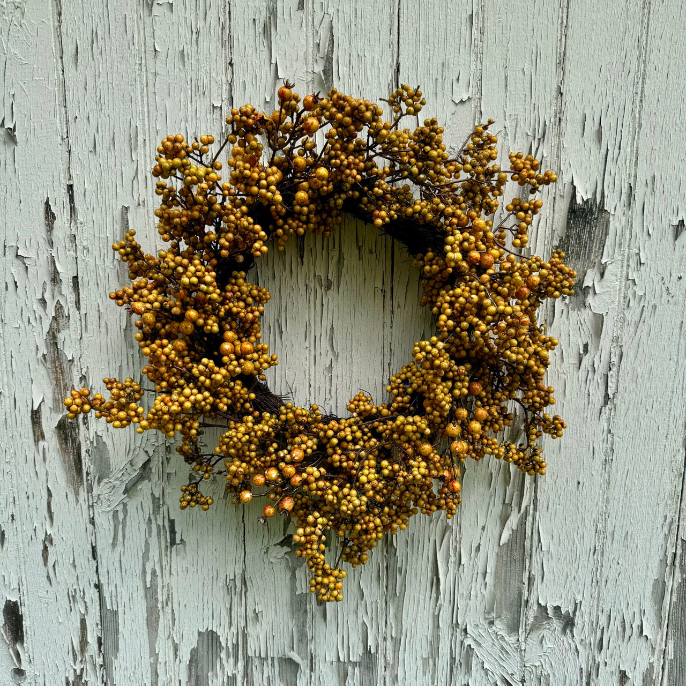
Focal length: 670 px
### For my lab report, what is the width of the berry wreath in centimeters? A rough figure will do.
about 43 centimeters

### What depth does the camera see the berry wreath at in centimeters? A rough figure will do.
about 57 centimeters

